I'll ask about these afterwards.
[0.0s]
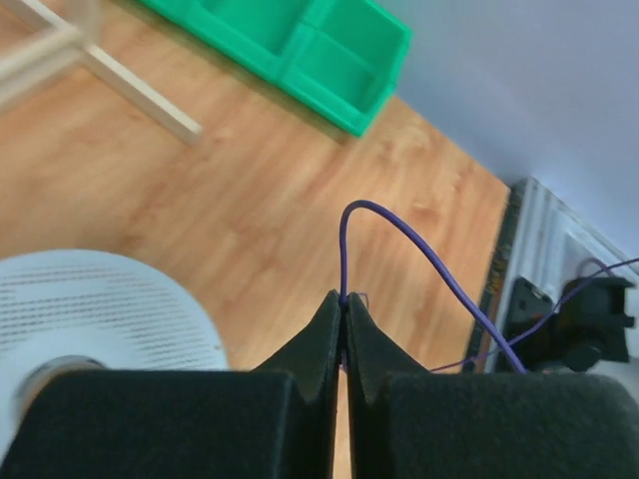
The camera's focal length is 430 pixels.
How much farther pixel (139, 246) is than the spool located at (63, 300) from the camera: 10.2 cm.
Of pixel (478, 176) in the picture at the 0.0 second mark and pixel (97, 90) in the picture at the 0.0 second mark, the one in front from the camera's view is pixel (97, 90) in the picture at the 0.0 second mark.
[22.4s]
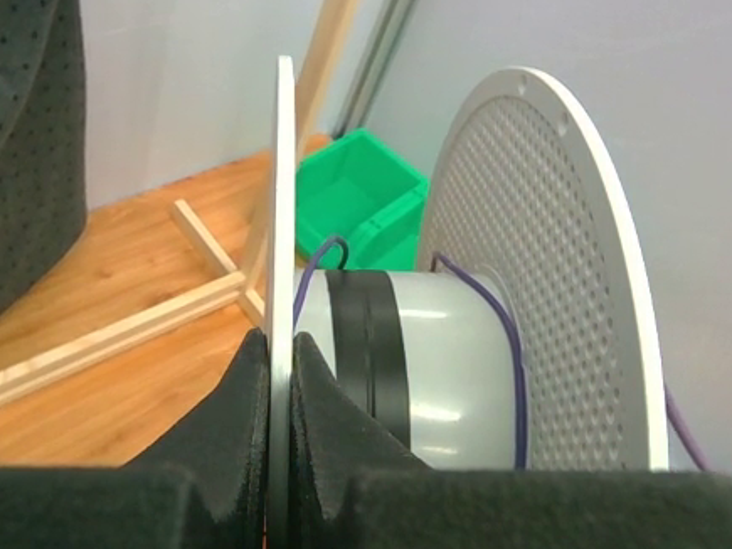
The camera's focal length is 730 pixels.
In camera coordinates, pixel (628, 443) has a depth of 13.2 cm.
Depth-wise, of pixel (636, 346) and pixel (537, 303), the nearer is pixel (636, 346).
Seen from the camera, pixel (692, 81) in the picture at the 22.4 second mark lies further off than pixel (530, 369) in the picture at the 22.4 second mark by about 56.2 cm.
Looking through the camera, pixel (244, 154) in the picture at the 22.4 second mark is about 94.8 cm away.
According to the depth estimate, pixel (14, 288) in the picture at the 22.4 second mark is 63.2 cm from the camera.
